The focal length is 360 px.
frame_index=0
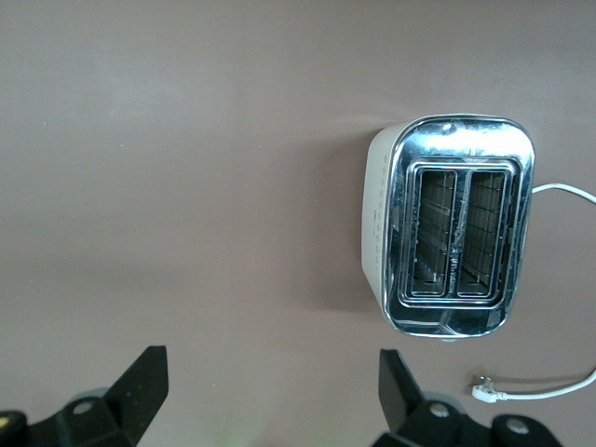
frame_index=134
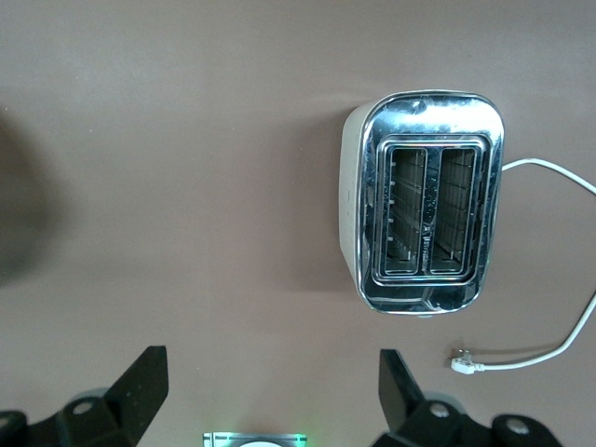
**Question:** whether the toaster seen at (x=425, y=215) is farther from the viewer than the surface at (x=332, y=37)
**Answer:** No

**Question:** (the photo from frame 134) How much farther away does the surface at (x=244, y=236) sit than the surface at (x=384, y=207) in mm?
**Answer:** 185

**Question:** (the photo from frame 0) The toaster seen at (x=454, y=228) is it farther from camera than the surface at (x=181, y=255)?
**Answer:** No

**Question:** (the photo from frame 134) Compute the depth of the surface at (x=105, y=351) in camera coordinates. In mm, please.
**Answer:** 619

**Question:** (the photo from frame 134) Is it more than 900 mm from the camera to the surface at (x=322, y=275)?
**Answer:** No

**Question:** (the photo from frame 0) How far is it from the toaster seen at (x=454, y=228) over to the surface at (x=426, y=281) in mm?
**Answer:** 80

